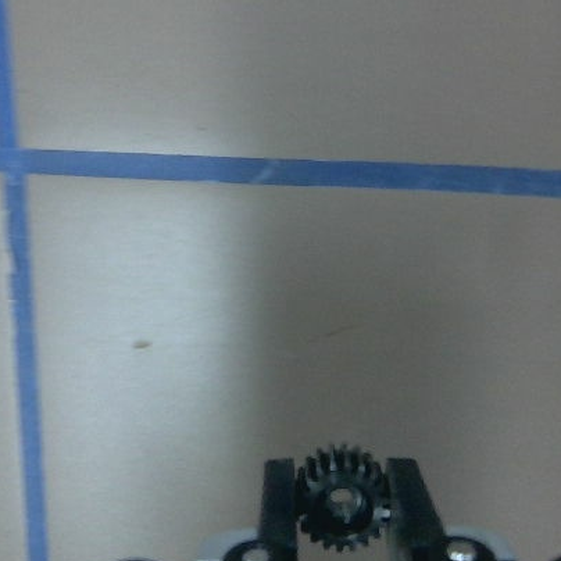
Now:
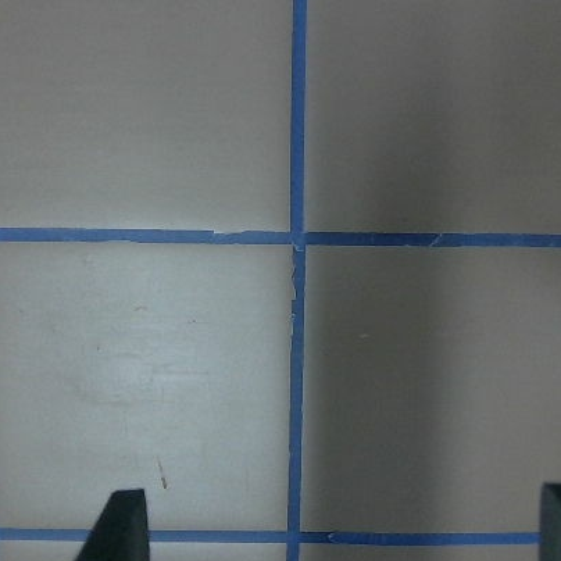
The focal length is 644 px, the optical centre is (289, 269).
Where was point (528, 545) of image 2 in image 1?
out of view
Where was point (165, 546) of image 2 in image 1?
out of view
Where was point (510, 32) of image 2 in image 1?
out of view
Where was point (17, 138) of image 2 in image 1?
out of view
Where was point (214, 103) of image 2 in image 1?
out of view
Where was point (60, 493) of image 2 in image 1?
out of view
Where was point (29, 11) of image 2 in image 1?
out of view
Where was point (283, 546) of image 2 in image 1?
out of view
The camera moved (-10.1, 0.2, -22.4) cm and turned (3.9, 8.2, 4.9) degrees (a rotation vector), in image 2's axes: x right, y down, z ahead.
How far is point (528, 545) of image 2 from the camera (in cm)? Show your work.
In image 1: out of view, so can't triangulate
Depth by eye ≈ 51.4 cm
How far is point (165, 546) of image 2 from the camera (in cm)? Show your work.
In image 1: out of view, so can't triangulate
Depth by eye ≈ 51.3 cm
